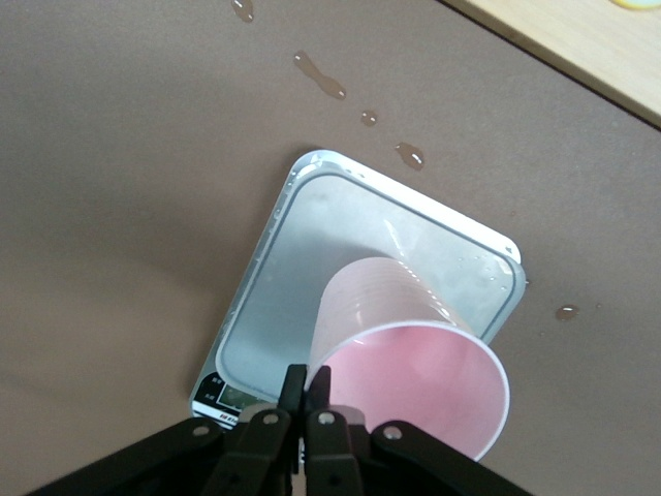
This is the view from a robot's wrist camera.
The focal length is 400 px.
Of pixel (150,431) and pixel (216,150), the one farther from the camera is pixel (150,431).
The camera depth at the pink cup at (412,362) is 21.6 centimeters.
In this image, the depth of the scale at (311,259) is roughly 21.9 centimeters.
Comparing pixel (624,31) and pixel (59,308), the smaller distance from the camera belongs to pixel (624,31).
From where the picture was taken, pixel (484,182) is about 23.7 centimeters away.
Pixel (252,238) is at a depth of 25.0 centimeters.
The z-distance from the camera to pixel (159,39) is 21.5 centimeters.
The scale at (311,259) and pixel (624,31) are 20.4 centimeters apart.
